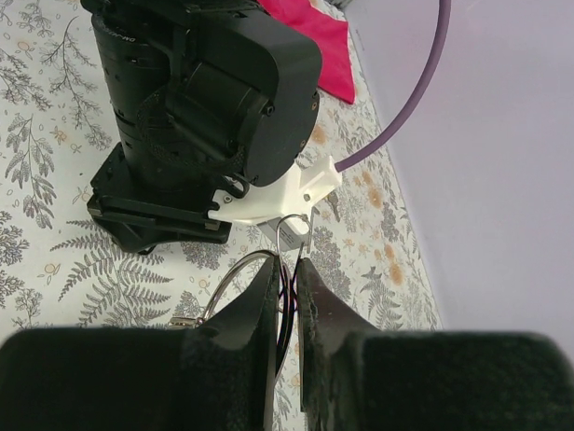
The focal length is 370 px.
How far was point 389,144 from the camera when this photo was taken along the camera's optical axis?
0.82 m

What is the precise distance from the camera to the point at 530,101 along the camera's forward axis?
0.62 meters

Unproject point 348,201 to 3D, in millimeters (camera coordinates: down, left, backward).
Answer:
(-23, -107, -630)

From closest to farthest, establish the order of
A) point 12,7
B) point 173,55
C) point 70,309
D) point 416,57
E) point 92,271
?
point 173,55 < point 70,309 < point 92,271 < point 12,7 < point 416,57

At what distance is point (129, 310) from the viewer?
33.7 cm

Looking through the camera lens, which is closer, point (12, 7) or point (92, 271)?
point (92, 271)

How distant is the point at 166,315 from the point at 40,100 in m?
0.24

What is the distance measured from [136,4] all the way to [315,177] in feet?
0.50

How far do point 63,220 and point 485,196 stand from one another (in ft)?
2.22

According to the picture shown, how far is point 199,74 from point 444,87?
0.70 metres

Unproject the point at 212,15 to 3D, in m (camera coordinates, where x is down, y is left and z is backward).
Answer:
(-0.086, 0.032, -0.157)

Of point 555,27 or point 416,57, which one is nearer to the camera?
point 555,27

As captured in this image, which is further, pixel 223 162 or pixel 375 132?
pixel 375 132

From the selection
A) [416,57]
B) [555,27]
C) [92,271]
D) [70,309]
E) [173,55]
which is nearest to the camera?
[173,55]

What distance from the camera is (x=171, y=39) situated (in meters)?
0.17

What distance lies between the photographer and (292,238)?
0.881ft

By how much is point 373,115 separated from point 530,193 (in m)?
0.35

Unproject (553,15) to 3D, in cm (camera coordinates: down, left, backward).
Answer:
(-33.4, -44.5, -60.1)

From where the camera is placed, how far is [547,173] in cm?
60.8

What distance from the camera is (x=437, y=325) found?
2.301 feet

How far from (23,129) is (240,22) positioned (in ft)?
0.90

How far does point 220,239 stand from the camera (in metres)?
0.27

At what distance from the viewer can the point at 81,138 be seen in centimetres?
35.8
